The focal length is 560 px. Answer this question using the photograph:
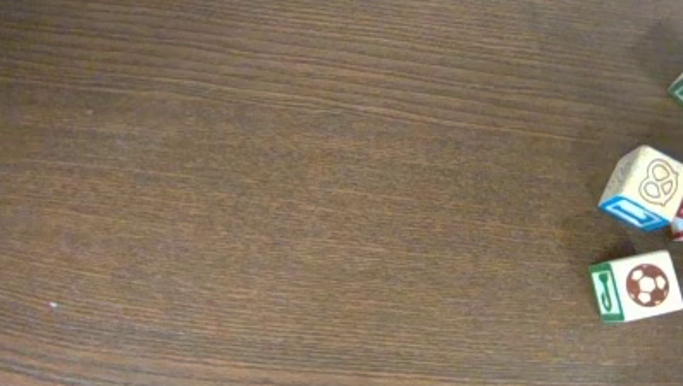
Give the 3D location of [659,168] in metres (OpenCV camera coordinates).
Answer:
(0.162, -0.013, 0.272)

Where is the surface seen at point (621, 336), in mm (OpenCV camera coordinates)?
(150, 77, 284)

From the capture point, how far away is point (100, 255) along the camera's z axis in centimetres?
31.2

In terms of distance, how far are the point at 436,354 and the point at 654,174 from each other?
14.5 cm

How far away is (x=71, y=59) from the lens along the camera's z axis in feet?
1.113

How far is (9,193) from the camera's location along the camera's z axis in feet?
1.059

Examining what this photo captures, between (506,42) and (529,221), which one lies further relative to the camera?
(506,42)

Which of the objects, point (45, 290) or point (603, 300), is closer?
point (603, 300)

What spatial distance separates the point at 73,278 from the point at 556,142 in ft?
0.908

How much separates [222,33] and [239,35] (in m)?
0.010

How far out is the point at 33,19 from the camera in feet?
1.138

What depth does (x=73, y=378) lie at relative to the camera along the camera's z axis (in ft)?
0.976

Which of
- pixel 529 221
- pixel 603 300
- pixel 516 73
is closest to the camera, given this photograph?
pixel 603 300

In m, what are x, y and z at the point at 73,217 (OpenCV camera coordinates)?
(-0.146, 0.014, 0.317)

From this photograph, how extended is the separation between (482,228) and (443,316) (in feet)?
0.173

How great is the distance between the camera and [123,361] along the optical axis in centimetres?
29.8

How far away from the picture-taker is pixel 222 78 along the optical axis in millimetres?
331

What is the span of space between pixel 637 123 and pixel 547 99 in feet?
0.174

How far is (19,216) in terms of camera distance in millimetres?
319

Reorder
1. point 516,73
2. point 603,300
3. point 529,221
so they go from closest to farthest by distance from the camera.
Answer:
point 603,300 < point 529,221 < point 516,73

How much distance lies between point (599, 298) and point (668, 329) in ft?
0.139

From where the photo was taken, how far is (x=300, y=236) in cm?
30.7

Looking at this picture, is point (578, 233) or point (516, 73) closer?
point (578, 233)
